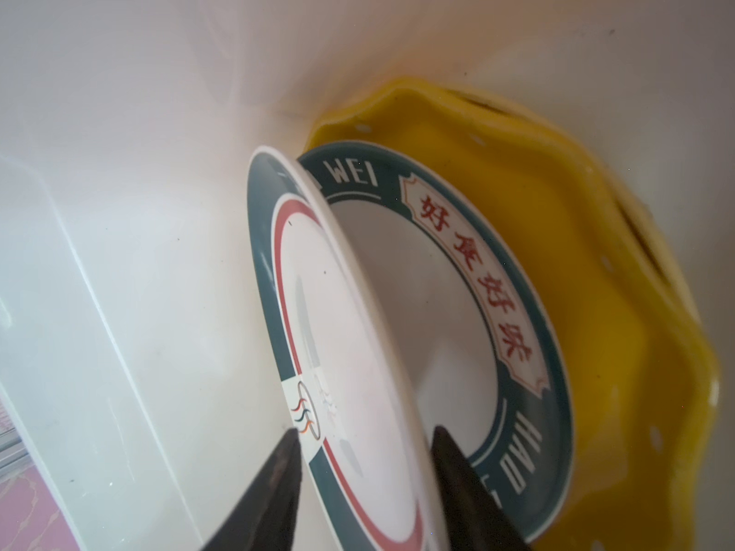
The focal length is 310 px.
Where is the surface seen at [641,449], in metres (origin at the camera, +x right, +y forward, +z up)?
(0.077, 0.088, -0.045)

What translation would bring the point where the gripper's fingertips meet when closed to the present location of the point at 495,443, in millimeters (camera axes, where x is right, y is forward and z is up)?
(52, 27, -13)

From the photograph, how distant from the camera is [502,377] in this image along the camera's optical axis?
11.2 centimetres

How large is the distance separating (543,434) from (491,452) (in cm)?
3.0

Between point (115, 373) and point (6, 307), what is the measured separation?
2.22 inches

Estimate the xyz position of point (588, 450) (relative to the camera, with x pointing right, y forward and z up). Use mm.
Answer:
(69, 99, -52)

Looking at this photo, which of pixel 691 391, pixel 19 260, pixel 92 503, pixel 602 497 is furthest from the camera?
pixel 92 503

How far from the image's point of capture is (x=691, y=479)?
0.079 m

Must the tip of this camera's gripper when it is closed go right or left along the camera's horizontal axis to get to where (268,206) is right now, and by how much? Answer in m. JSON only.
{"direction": "left", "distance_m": 0.040}

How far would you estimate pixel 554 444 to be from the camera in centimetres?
10.0

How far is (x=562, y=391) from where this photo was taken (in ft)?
0.300

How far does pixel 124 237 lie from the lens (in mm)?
165

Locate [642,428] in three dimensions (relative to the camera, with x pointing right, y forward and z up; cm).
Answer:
(7.6, 8.6, -3.9)

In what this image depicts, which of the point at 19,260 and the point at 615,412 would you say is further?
the point at 19,260

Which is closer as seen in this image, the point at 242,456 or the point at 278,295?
the point at 278,295

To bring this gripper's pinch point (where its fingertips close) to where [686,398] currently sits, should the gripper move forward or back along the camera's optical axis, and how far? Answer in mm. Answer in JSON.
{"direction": "back", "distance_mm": 20}

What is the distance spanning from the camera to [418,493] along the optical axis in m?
0.070

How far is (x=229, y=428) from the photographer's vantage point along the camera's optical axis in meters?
0.211

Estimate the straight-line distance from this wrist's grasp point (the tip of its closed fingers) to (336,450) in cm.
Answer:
6.2

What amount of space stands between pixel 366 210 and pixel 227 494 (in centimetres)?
19.6

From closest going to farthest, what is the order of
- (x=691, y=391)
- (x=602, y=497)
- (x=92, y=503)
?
(x=691, y=391), (x=602, y=497), (x=92, y=503)

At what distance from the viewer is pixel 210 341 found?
0.203 meters

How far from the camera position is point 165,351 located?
189 millimetres

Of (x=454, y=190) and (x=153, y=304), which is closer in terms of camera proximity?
(x=454, y=190)

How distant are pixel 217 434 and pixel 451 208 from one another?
0.205m

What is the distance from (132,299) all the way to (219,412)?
0.087 meters

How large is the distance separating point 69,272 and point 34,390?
5.9 centimetres
